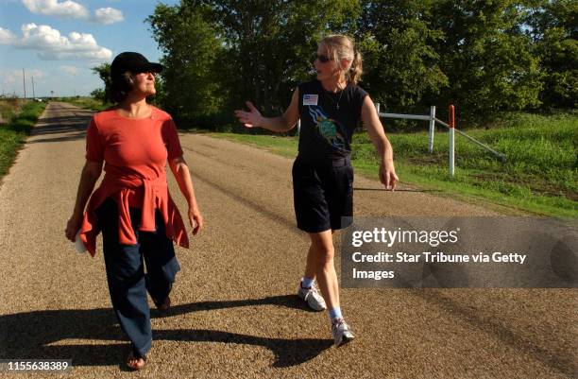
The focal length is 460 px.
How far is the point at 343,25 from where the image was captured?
28.2 metres

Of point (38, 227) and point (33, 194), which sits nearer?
point (38, 227)

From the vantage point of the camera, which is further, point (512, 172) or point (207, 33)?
point (207, 33)

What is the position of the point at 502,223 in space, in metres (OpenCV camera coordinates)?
(2.68, 0.43, 5.73)

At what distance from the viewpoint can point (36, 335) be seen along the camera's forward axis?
10.9 feet

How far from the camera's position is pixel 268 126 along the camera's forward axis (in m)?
3.45

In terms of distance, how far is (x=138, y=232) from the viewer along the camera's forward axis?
2906mm

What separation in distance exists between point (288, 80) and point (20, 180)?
65.0 ft

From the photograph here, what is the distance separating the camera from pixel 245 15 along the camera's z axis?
27.2m

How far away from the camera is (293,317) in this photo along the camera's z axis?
349 centimetres

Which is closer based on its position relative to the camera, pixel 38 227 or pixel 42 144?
pixel 38 227

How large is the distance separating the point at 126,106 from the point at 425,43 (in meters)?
28.4

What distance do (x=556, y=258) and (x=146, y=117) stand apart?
408cm

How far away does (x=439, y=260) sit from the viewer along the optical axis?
4656 mm

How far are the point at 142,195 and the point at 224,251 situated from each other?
7.49ft

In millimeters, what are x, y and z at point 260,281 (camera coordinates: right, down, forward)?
(-265, 842, 4195)

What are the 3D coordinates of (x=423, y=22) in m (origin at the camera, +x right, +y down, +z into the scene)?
(8.01, -9.95, 27.19)

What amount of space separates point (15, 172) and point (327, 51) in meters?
10.6

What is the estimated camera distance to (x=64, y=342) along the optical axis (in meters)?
3.21

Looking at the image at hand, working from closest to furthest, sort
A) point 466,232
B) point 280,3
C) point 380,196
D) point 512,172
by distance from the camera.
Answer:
point 466,232 < point 380,196 < point 512,172 < point 280,3

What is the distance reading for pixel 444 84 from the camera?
27578mm

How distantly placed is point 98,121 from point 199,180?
6655 millimetres

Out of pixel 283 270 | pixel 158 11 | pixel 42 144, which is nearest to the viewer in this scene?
pixel 283 270
